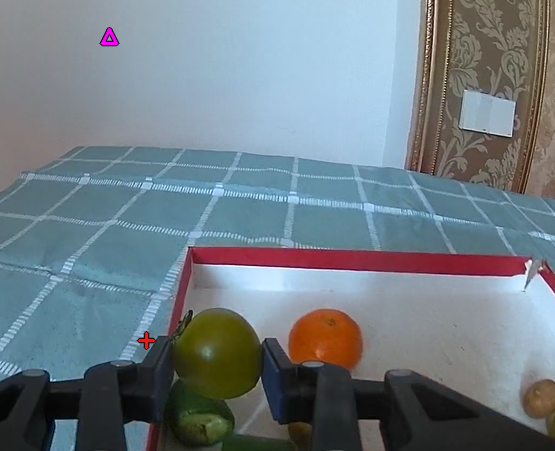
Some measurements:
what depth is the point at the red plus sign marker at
approx. 24.6 centimetres
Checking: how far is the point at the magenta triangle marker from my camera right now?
approx. 67.7 centimetres
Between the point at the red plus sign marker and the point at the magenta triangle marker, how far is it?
approx. 66.6 centimetres
